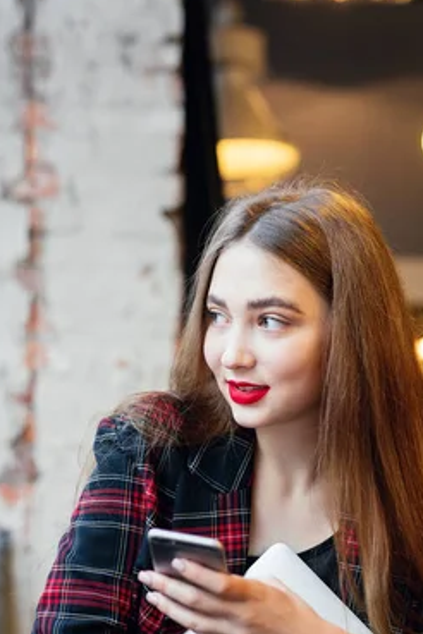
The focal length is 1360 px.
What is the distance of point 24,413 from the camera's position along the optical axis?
3.38 metres

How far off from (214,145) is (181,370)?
289cm

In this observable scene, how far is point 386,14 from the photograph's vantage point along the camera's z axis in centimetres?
602

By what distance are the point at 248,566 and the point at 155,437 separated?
0.19m

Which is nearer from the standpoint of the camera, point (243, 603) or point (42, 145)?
point (243, 603)

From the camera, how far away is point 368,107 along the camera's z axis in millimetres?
5872

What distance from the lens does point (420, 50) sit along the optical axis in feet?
19.6

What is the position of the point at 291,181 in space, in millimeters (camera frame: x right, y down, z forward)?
(106, -181, 1825)

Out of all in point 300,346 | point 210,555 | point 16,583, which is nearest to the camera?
point 210,555

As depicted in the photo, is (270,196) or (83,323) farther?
(83,323)

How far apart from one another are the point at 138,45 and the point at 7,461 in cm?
110

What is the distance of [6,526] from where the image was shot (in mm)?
3340

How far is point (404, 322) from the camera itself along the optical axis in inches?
65.0

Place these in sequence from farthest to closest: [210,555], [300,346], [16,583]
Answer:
[16,583] → [300,346] → [210,555]

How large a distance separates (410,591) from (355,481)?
0.14m

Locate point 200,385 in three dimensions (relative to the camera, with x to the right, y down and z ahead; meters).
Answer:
(-0.01, 0.09, 1.76)

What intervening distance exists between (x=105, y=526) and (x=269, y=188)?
50 cm

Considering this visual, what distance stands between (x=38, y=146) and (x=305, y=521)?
1.98m

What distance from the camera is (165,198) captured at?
3462 mm

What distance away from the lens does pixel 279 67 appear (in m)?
5.87

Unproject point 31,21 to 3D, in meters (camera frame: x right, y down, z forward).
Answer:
(-0.45, -0.74, 3.46)

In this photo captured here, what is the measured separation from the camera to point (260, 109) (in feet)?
18.7

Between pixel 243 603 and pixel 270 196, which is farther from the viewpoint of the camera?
pixel 270 196
